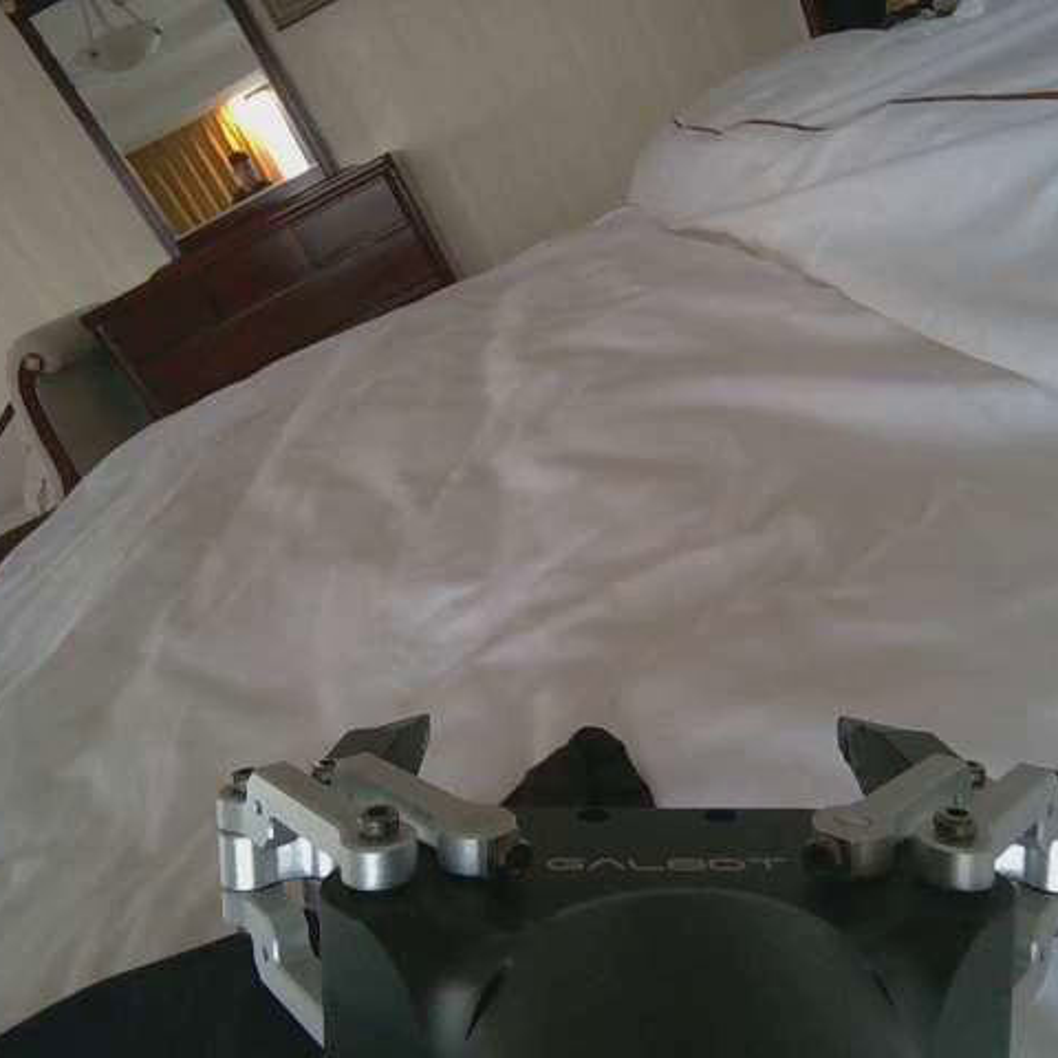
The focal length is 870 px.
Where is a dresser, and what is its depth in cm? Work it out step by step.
Pixel: (318, 263)
Endpoints: (112, 356), (422, 213)
Apparent size = √((422 - 112)² + (356 - 213)²) = 341 px
Real size ≈ 117.3 cm
Depth = focal length · real size / apparent size = 870 · 117.3 / 341 = 299.3 cm
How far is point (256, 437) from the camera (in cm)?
104.1
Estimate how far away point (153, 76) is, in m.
2.974
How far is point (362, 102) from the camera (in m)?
3.124
